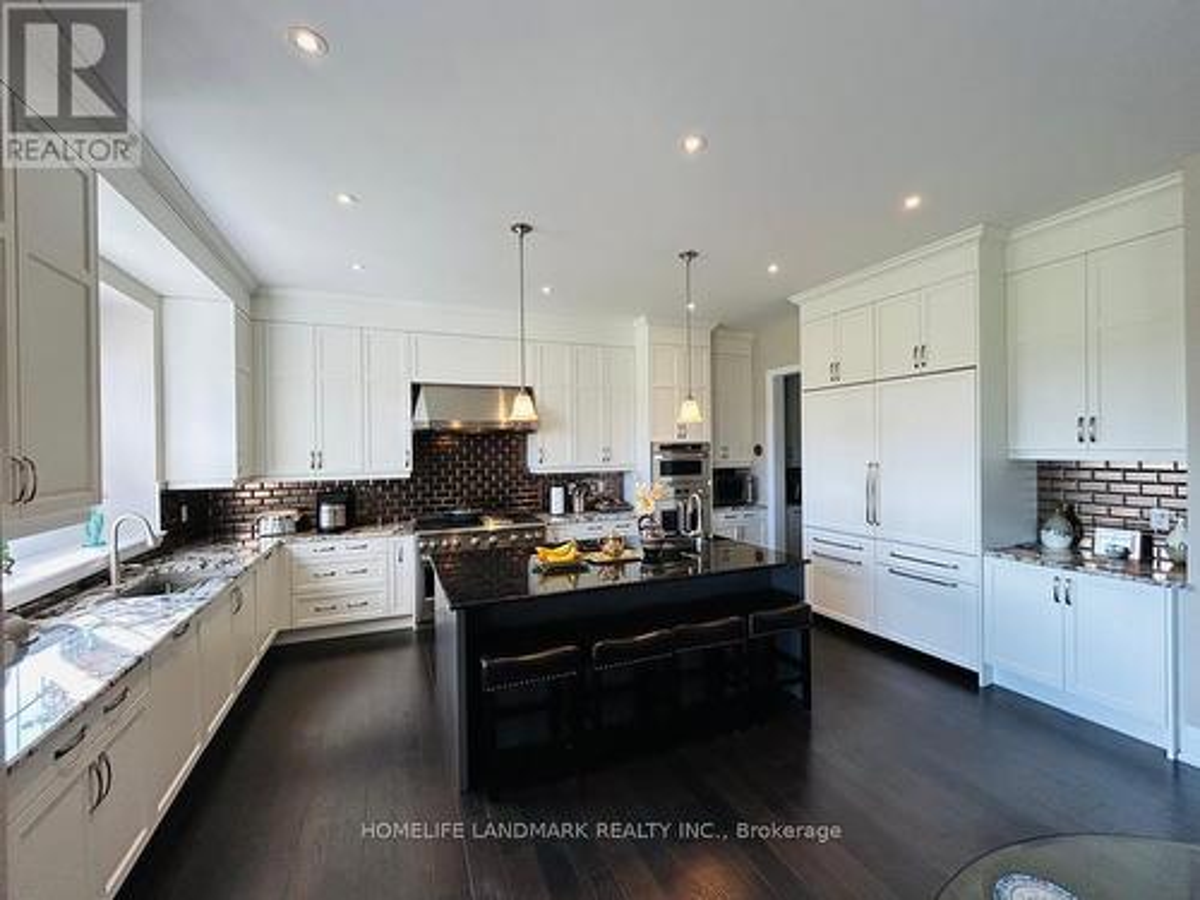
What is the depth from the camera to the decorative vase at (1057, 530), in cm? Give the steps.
Opposite edges: (1061, 504), (1061, 552)
True span across the line of sight: about 29.7 cm
Span in pixels = 552 - 504 = 48 px
Focal length: about 540 px
Distance = focal length * true span / span in pixels = 540 * 29.7 / 48 = 334.1 cm
